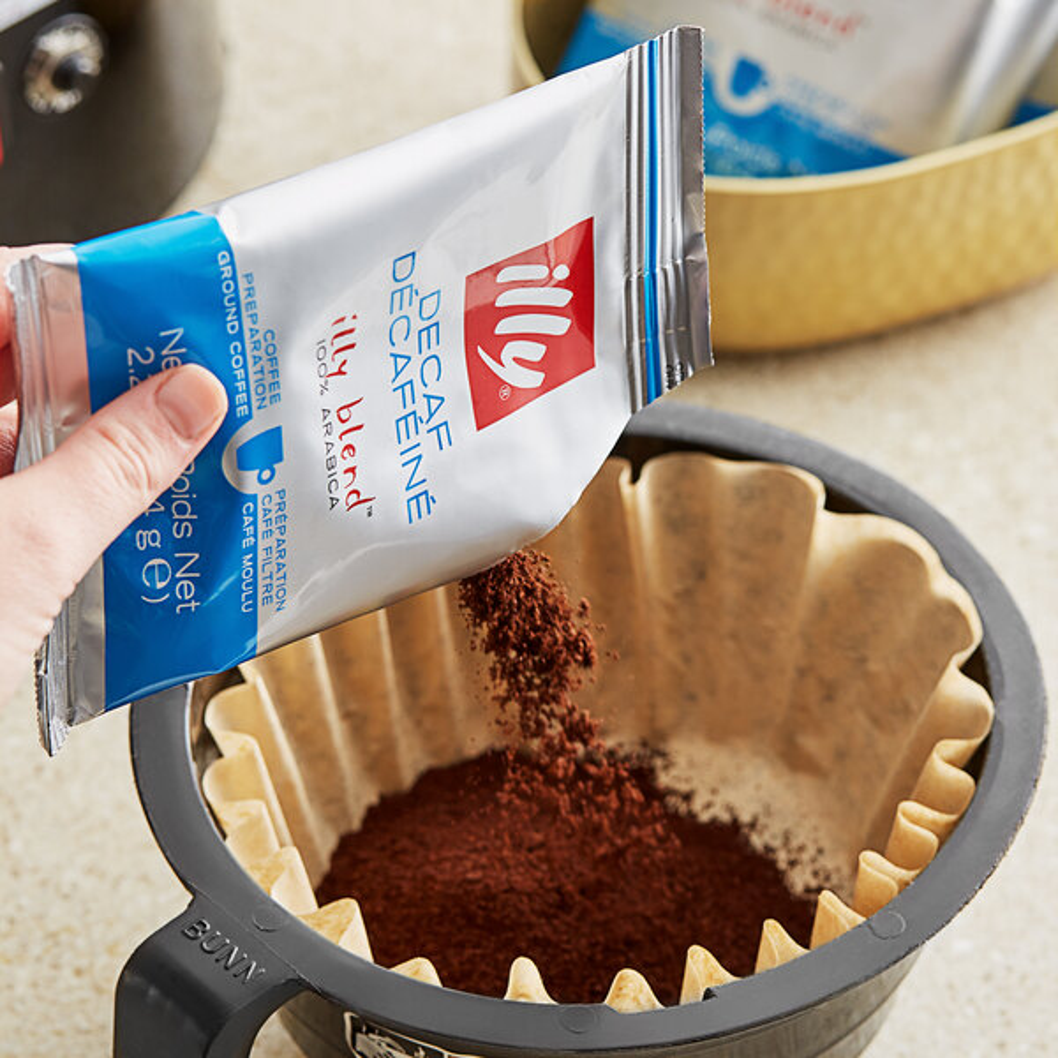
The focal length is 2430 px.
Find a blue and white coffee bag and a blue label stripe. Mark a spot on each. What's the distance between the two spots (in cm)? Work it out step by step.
Blue and white coffee bag: at (374, 369), depth ≈ 44.2 cm
Blue label stripe: at (200, 510), depth ≈ 43.6 cm
Gap in the image plane ≈ 4.0 cm
Depth gap = 44.2 − 43.6 = 0.6 cm
Total distance = √(gap in the image plane² + depth gap²) = √(4.0² + 0.6²) = 4.0 cm
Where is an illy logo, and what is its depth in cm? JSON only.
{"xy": [529, 323], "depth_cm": 45.9}
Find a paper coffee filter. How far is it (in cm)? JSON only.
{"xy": [685, 676], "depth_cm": 60.1}
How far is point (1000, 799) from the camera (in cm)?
47.9
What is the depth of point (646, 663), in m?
0.600
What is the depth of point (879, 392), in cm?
71.2
